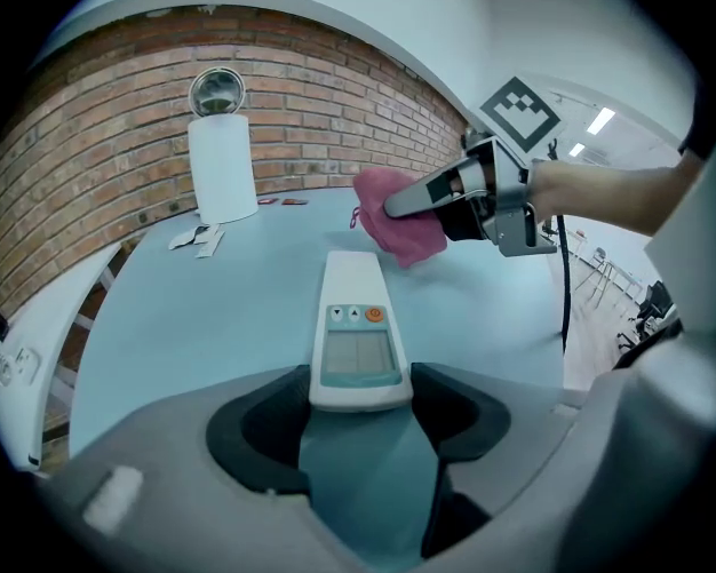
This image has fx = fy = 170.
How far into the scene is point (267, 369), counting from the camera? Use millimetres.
Approximately 98 mm
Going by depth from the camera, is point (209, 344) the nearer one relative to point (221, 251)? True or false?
True
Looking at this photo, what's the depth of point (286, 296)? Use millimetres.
Approximately 151 mm
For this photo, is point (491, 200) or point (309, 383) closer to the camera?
Point (309, 383)
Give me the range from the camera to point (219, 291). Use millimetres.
Approximately 147 mm
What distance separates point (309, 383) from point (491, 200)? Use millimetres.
Approximately 217 mm
